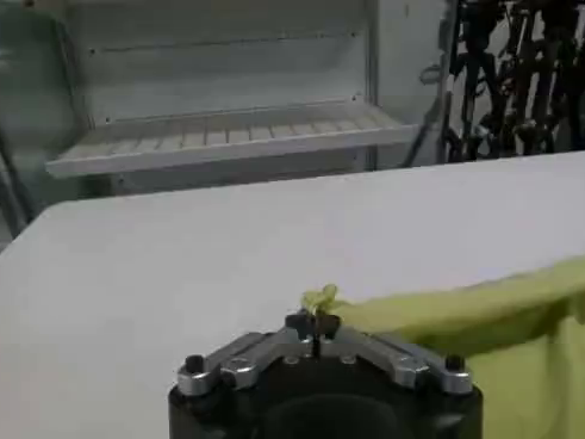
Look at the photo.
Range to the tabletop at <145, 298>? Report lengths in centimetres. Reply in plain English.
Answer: From the viewpoint of this photo, the tabletop at <145, 298> is 31.8 cm away.
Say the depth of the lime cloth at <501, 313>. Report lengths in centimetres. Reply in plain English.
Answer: The lime cloth at <501, 313> lies at roughly 24.8 cm from the camera.
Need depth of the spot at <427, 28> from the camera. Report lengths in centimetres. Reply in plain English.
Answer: The range from the camera to the spot at <427, 28> is 124.4 cm.
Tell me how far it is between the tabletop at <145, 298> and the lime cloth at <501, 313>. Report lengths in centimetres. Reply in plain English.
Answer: The tabletop at <145, 298> and the lime cloth at <501, 313> are 26.1 cm apart.
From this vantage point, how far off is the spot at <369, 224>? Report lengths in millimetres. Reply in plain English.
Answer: The spot at <369, 224> has a depth from the camera of 416 mm.
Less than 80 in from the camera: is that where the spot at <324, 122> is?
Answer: yes
